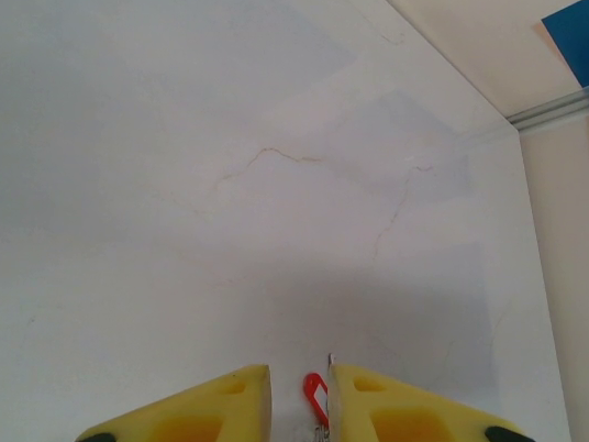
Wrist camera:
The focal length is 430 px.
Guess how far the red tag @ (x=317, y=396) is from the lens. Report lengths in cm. 31.8 cm, roughly.
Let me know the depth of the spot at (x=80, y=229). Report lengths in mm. Roughly 229 mm.
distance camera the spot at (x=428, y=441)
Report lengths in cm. The camera is 7.1 cm from the spot at (x=428, y=441).
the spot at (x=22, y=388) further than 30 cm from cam no
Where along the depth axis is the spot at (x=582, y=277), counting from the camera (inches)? Its depth is about 31.1 in.
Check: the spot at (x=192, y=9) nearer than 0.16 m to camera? no
